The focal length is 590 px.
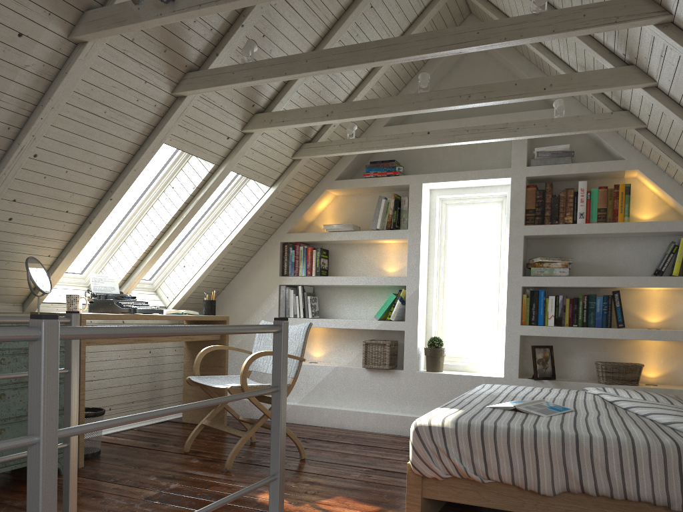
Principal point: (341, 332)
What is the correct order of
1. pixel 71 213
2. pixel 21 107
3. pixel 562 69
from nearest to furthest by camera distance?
pixel 21 107 → pixel 71 213 → pixel 562 69

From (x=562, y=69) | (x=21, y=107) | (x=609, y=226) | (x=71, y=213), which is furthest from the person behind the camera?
(x=609, y=226)

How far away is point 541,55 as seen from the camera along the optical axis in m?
3.33

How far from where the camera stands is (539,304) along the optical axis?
12.6 ft

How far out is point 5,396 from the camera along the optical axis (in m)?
2.62

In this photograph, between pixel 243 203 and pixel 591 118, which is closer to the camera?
pixel 591 118

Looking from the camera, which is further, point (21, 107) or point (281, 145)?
point (281, 145)

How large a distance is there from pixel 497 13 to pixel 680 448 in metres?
2.71

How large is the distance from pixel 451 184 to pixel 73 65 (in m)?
2.55

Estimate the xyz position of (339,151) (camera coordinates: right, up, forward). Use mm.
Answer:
(-15, 1167, 3775)

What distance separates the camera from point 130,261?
3724 mm

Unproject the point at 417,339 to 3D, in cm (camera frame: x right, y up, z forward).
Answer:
(53, -5, 414)

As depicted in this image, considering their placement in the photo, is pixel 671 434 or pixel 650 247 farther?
pixel 650 247

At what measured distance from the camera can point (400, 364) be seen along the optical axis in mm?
4405

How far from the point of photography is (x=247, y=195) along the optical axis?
4.11 metres

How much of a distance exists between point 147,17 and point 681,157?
265 cm

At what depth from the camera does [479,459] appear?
6.94ft

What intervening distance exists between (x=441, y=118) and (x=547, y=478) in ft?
9.92

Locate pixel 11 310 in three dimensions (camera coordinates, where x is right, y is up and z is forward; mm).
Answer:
(-1833, 121, 3253)

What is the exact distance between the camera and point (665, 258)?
3538 millimetres

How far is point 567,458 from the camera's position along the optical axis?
1993mm

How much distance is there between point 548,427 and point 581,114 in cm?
245

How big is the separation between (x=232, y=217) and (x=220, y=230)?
0.14m
